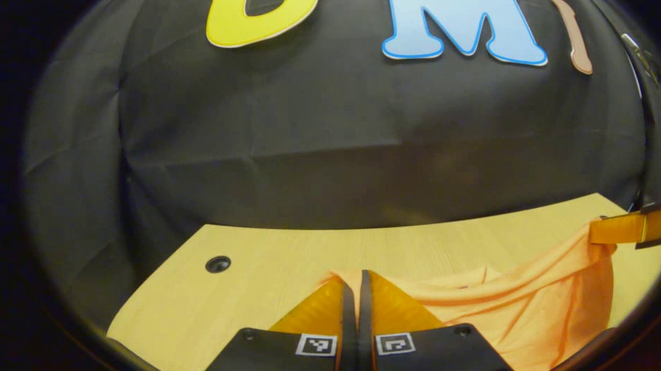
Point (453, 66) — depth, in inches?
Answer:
12.0 inches
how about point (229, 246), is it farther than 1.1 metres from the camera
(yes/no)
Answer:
No
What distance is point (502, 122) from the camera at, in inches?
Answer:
12.9 inches
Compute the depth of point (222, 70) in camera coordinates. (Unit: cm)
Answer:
39.7 centimetres
